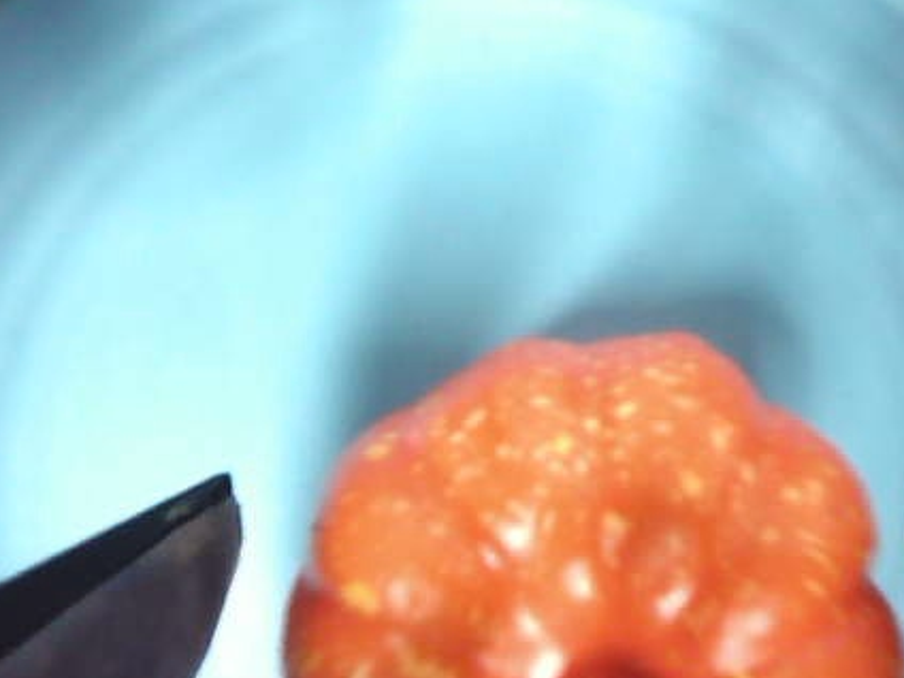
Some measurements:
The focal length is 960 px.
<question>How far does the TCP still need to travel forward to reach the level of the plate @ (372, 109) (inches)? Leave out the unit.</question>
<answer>1.9</answer>
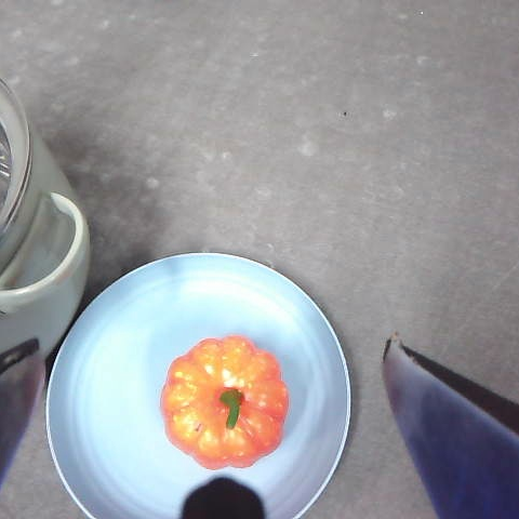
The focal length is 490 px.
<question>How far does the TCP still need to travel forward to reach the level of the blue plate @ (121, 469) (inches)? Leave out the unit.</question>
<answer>5.2</answer>
